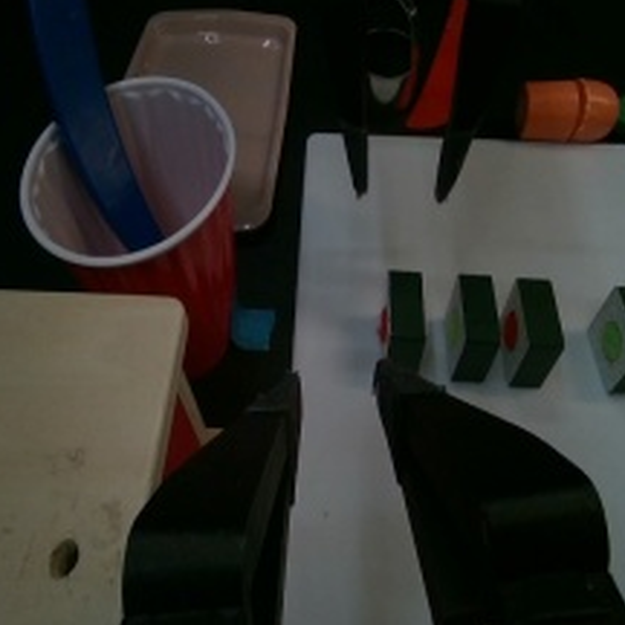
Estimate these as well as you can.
- Which is further into the scene, the blue knife at x=70, y=91 or the orange carrot toy at x=571, y=108?
- the orange carrot toy
- does the red knife at x=447, y=44 sit closer to the lens than pixel x=530, y=397 does
Reply YES or NO.
- NO
- the depth at pixel x=73, y=337? Write numbers in words.
- one hundred sixty-two millimetres
- If I'm looking through this camera, how far away is pixel x=449, y=559? Write numbers in words.
- one hundred four millimetres
- What's the z-distance of pixel x=287, y=172 from the camera? Write numbers in words.
- three hundred thirty-two millimetres
